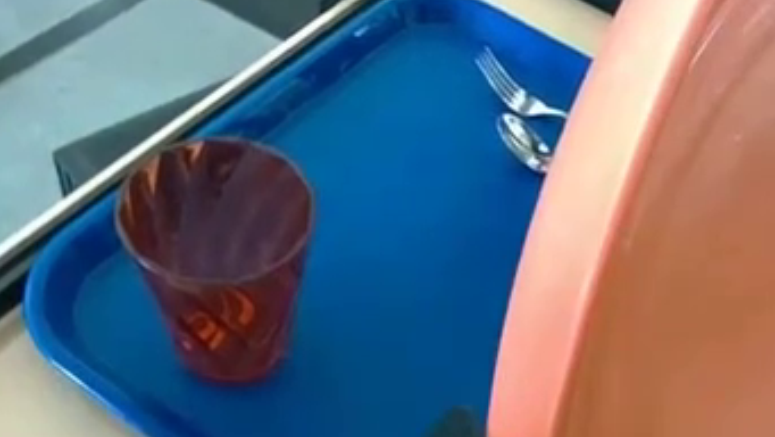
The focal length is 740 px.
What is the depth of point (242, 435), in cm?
41.9
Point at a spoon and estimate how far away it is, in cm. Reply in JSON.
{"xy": [519, 135], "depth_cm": 59.1}
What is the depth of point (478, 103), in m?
0.632
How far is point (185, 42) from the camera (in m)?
2.110
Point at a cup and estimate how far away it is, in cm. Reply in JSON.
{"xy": [217, 201], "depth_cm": 38.9}
